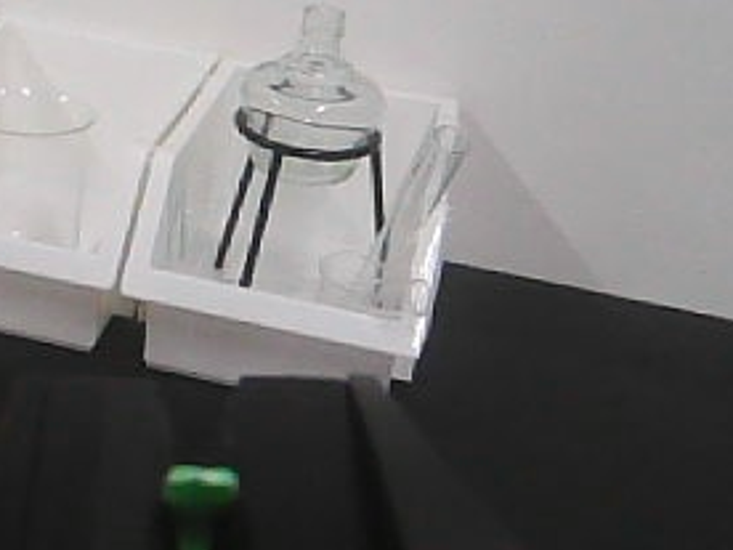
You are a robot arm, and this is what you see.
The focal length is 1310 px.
If I'm looking through this camera, how far away is point column 609, row 349? Measure in cm.

81.4 cm, roughly.

If I'm looking through this camera, how far away is point column 442, row 506? Measure in cm.

10.0 cm, roughly.

If I'm looking through this camera, how far away is point column 250, row 325? Measure in cm.

66.9 cm, roughly.

If I'm looking through this camera, how far away is point column 296, row 338? Measure in cm.

67.1 cm, roughly.

If I'm looking through this camera, how far away is point column 197, row 115? Measure in cm.

73.7 cm, roughly.

If I'm looking through this camera, how far away is point column 397, row 30? Measure in cm.

82.4 cm, roughly.

What distance is there between point column 243, row 211 and point column 442, row 506? Measure in cm.

60.7 cm

